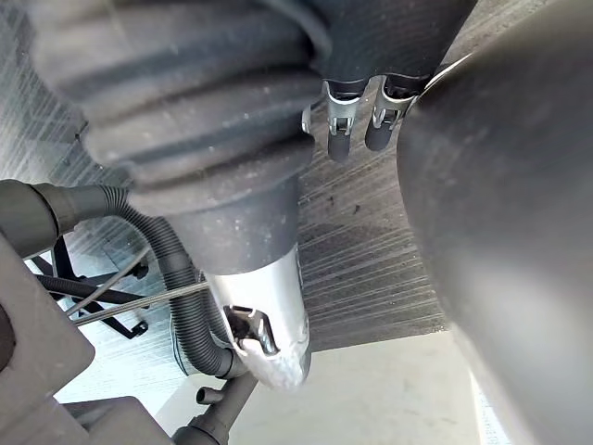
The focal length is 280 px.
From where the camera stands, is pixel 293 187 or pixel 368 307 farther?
pixel 368 307

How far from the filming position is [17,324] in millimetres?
186

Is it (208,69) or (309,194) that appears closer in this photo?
(208,69)

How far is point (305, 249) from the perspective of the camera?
74.3 centimetres

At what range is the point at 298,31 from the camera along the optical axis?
41mm

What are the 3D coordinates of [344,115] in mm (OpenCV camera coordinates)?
(26, -56, 132)

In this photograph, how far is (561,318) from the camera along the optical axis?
0.031 m

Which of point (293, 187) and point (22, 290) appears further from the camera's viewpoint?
point (22, 290)

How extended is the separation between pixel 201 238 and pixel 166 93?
0.074 feet

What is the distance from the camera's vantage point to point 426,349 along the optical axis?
0.656 m

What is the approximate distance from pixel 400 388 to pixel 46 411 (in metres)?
0.614

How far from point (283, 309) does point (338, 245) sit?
652mm

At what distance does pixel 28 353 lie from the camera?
0.184 m

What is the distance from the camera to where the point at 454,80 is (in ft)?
0.226

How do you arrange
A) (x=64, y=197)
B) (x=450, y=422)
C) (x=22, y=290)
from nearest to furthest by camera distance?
(x=22, y=290) → (x=64, y=197) → (x=450, y=422)

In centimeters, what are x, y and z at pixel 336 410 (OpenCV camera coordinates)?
(10.8, 39.7, 62.6)

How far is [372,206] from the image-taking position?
2.073 feet

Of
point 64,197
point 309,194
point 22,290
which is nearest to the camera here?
point 22,290

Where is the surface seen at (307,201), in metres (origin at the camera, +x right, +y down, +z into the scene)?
(0.045, -0.078, 0.687)

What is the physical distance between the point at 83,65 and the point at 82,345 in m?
0.247

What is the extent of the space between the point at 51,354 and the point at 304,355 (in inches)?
8.19

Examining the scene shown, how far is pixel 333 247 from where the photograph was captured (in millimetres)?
709

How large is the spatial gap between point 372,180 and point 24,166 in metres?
1.241
